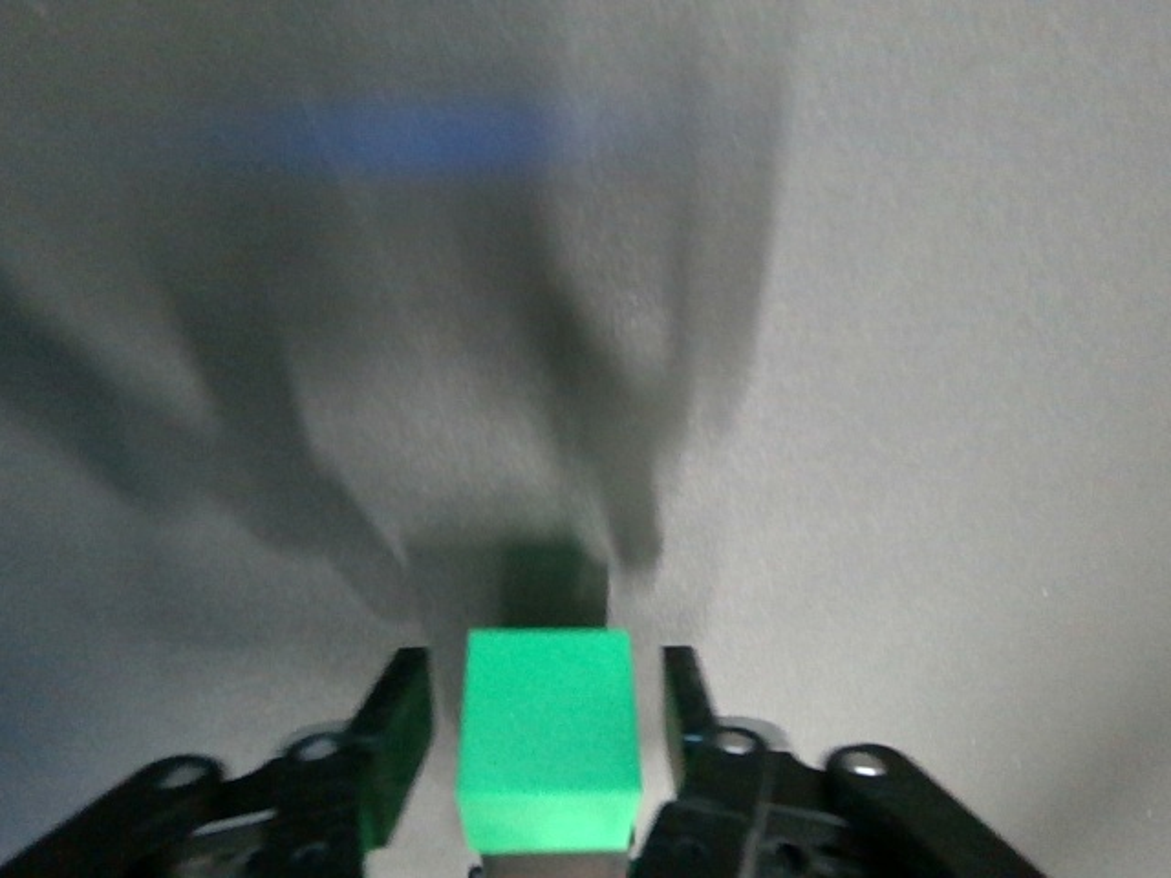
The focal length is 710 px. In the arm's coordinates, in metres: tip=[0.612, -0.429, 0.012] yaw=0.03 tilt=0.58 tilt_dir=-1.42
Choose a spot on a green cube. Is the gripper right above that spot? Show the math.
Green cube: pixel (551, 778)
Going straight down, the gripper lands at: (546, 714)
Gap right in the picture: about 0.001 m
Gap up in the picture: about 0.036 m (measured in the arm's xy plane; from this camera angle, the point appears below the landing spot)
Picture right, in the arm's axes = (cos(yaw), sin(yaw)) = (cos(0.03), sin(0.03)) = (1.000, 0.030)
Picture up, in the arm's axes = (-sin(yaw), cos(yaw)) = (-0.030, 1.000)
Move = gap right * picture right + gap up * picture up = 0.001 * (1.000, 0.030) + 0.036 * (-0.030, 1.000) = (0.000, 0.036) m
New position = tip + move = (0.612, -0.429) + (0.000, 0.036) = (0.612, -0.393) m
Distance to move = sqrt(0.000^2 + 0.036^2) = 0.036 m
Lined up (within 0.02 m)? 0.036 >= 0.02, so no
